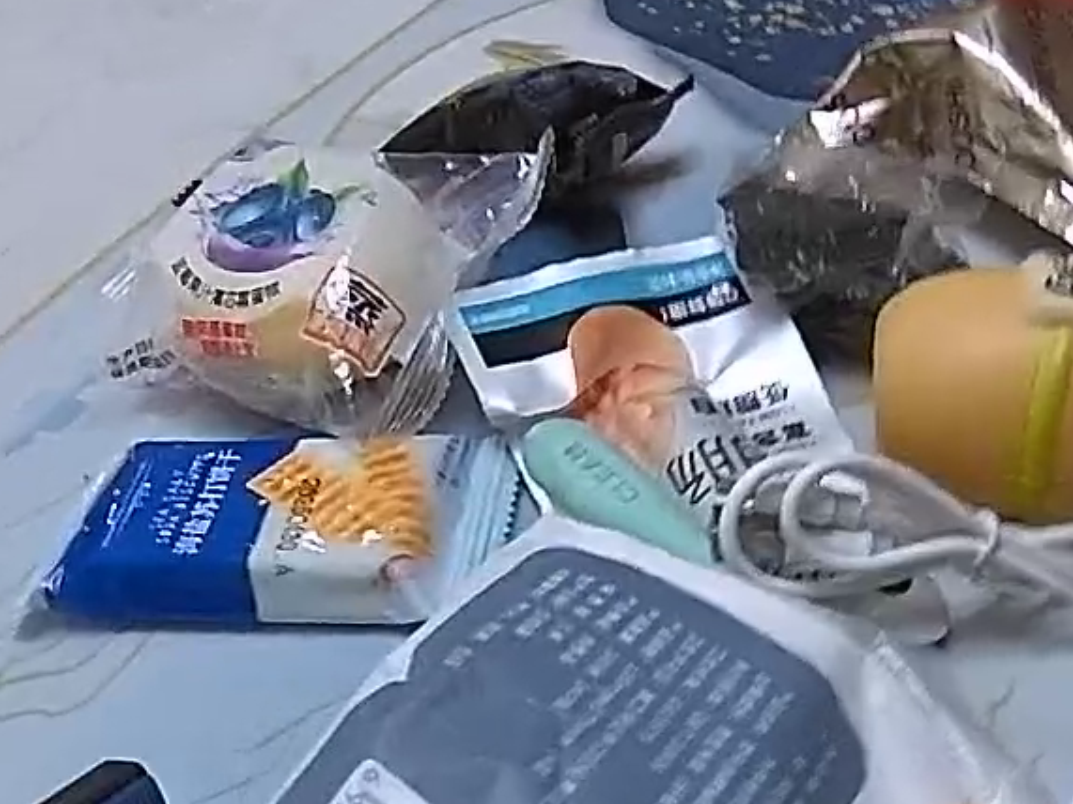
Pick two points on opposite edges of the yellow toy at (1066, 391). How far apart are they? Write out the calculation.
Physical size ≈ 4.6 cm
Edge pixels: (1060, 259), (1072, 521)
Size in pixels = √((1072 - 1060)² + (521 - 259)²) = 262 px
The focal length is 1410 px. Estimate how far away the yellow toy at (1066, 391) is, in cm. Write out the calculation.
Distance = focal length · physical size / size in pixels = 1410 · 4.6 / 262 = 24.8 cm
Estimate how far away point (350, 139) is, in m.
0.409
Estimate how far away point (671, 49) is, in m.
0.436
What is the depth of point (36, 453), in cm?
30.8
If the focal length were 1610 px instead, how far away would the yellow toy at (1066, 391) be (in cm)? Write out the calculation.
Distance = focal length · physical size / size in pixels = 1610 · 4.6 / 262 = 28.3 cm
